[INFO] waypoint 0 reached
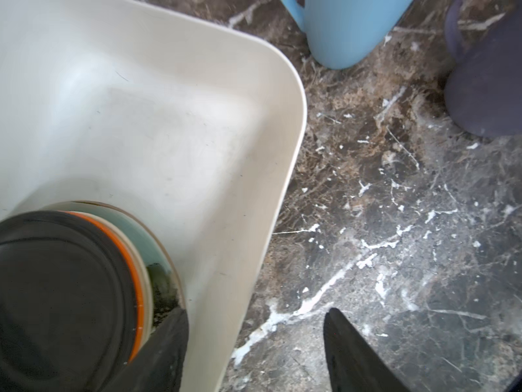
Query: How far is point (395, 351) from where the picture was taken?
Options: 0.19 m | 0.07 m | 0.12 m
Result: 0.19 m
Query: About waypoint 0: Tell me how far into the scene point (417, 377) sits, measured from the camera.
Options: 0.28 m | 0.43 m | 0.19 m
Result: 0.19 m
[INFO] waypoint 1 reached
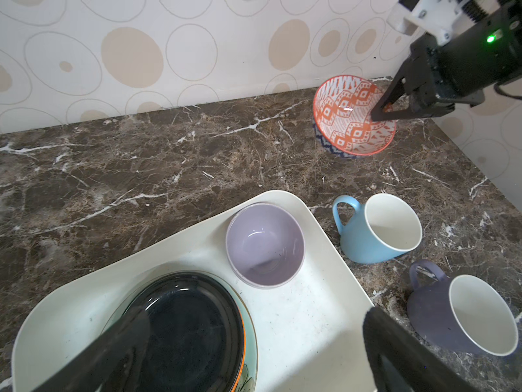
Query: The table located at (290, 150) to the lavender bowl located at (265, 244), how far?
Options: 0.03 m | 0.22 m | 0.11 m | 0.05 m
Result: 0.22 m
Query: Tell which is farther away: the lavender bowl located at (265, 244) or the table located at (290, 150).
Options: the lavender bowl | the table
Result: the table
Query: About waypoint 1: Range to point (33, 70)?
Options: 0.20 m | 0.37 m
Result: 0.37 m
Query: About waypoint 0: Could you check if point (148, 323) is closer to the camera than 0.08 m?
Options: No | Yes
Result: No
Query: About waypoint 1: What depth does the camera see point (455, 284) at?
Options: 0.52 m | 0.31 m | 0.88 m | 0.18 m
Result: 0.31 m
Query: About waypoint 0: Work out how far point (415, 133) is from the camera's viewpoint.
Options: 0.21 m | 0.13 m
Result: 0.21 m
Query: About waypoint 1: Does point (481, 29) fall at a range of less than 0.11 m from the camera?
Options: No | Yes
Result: No
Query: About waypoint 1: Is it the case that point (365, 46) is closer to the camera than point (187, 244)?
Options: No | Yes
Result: No
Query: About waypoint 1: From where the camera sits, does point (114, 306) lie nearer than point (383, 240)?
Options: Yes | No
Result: Yes
